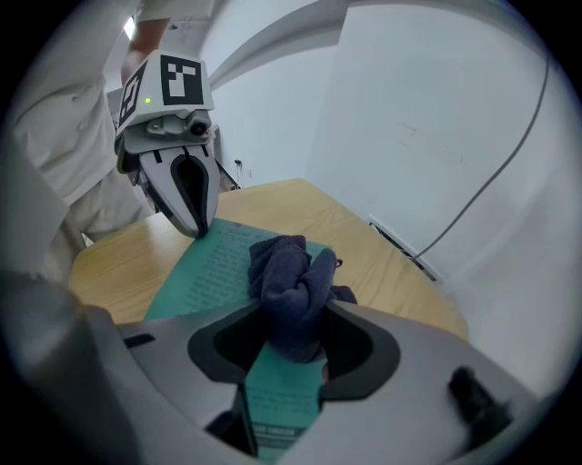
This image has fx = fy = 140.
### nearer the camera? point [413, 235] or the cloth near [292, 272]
The cloth near [292, 272] is closer.

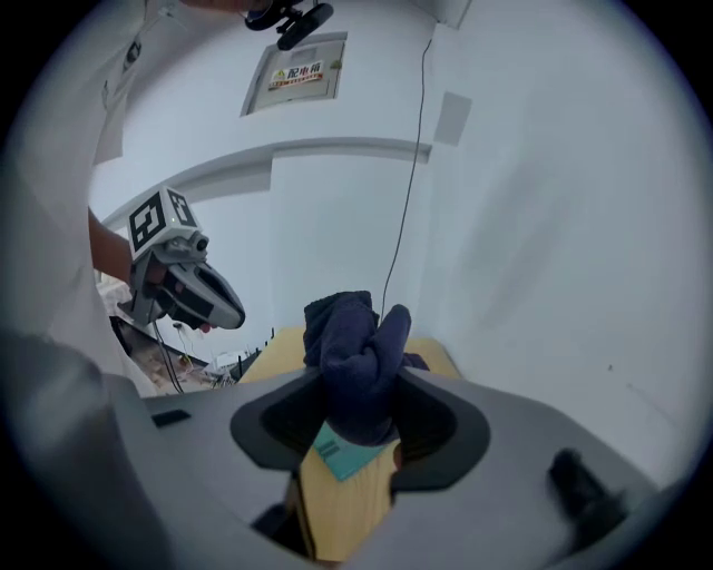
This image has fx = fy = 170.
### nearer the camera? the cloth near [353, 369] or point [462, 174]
The cloth near [353, 369] is closer.

